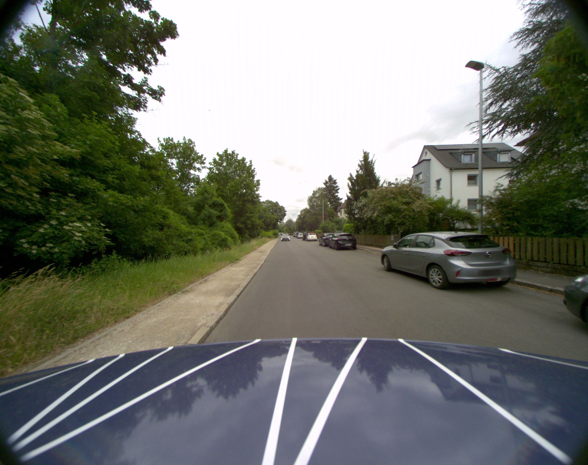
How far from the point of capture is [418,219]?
14.5m

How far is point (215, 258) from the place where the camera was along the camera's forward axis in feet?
32.7

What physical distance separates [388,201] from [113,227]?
15.6m

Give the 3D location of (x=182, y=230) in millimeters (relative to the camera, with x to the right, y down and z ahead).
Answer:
(-6638, -267, 12217)

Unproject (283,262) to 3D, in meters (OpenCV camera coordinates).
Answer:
(-0.64, 1.57, 11.63)

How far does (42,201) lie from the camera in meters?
4.86

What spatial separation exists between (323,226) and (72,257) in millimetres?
34707

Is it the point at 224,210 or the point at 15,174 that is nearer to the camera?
the point at 15,174

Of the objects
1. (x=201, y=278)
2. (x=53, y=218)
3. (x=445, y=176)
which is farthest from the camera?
(x=445, y=176)

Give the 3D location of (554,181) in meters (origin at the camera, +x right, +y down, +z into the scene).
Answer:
(8.00, -1.62, 6.36)

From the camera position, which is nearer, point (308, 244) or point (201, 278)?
point (201, 278)

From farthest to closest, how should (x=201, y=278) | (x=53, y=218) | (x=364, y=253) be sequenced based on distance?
(x=364, y=253) > (x=201, y=278) > (x=53, y=218)

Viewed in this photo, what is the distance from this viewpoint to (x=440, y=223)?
66.2 ft

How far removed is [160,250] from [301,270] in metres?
6.55

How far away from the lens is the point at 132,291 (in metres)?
4.87

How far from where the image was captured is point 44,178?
14.9 ft

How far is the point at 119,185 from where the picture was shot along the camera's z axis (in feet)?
22.3

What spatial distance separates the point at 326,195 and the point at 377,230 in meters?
63.6

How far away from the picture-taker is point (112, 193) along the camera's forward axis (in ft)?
22.8

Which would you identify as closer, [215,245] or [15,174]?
[15,174]

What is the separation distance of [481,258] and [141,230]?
10109 millimetres

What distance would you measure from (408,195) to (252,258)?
11.8m

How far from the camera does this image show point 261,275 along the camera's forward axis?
27.7 ft
